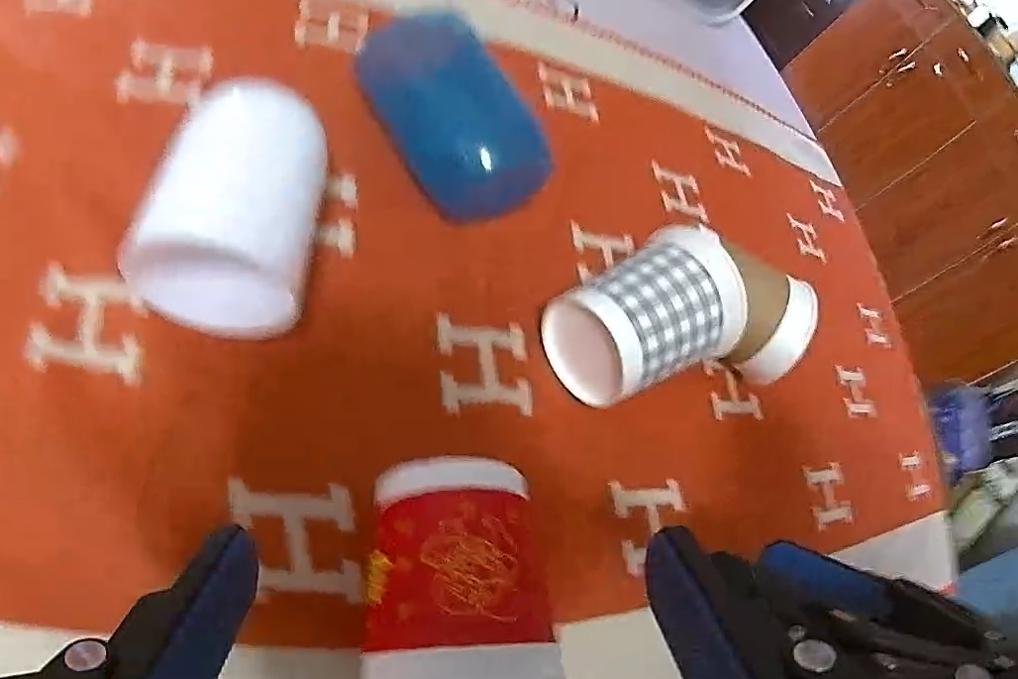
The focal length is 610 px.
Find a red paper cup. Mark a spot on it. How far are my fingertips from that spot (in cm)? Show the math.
Where the fingertips would meet: pixel (453, 523), depth ≈ 13.1 cm
Red paper cup: pixel (459, 582), depth ≈ 18.0 cm
Ahead = object depth − fingertip depth = 18.0 − 13.1 = 4.9 cm
Right of the fingertips ≈ 0.2 cm
Down from the fingertips ≈ 3.2 cm
Total distance = √(ahead² + right² + down²) = √(4.9² + 0.2² + 3.2²) = 5.9 cm
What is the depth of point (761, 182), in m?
0.499
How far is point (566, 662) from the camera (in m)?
0.244
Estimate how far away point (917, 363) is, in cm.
162.1
